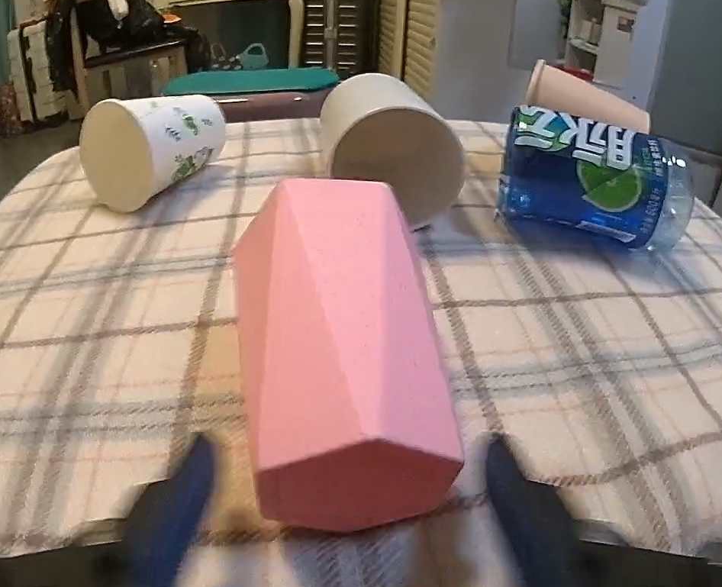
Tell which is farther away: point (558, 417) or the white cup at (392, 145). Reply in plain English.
Comparing point (558, 417) with the white cup at (392, 145), the object at greater depth is the white cup at (392, 145).
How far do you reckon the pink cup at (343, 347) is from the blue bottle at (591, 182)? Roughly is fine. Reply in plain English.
The pink cup at (343, 347) and the blue bottle at (591, 182) sit about 18 cm from each other.
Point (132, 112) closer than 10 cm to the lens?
No.
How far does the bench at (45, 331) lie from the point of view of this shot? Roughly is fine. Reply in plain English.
In camera coordinates, the bench at (45, 331) has a depth of 17 cm.
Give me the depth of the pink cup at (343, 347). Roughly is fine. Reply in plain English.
The pink cup at (343, 347) sits 10 cm from the camera.
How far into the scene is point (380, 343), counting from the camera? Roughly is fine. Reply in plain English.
Point (380, 343) appears at a camera distance of 10 cm.
